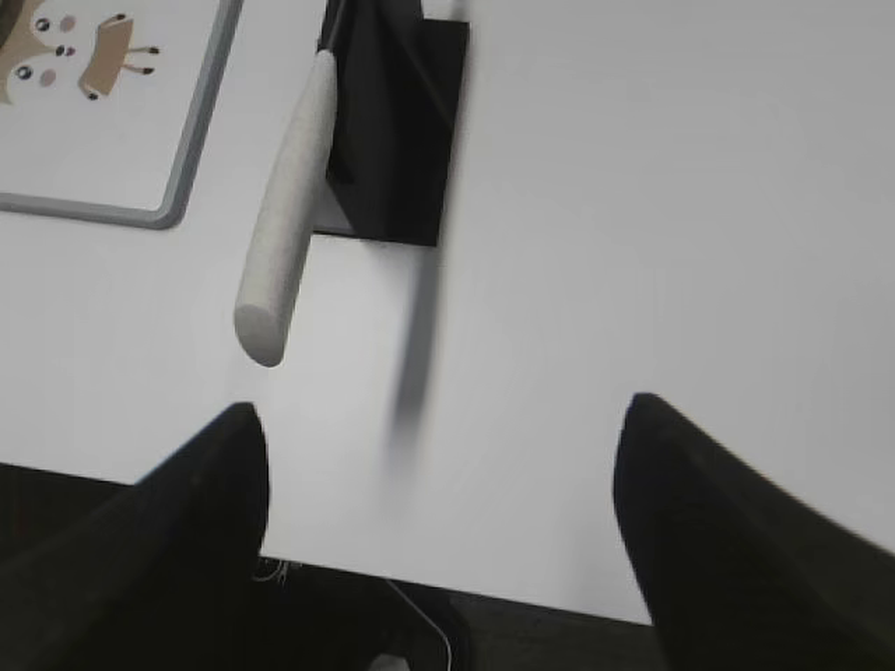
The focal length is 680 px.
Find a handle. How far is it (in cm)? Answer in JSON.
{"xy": [277, 252], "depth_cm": 25.4}
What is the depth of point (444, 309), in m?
0.397
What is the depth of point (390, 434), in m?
0.381
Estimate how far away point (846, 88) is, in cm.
42.1
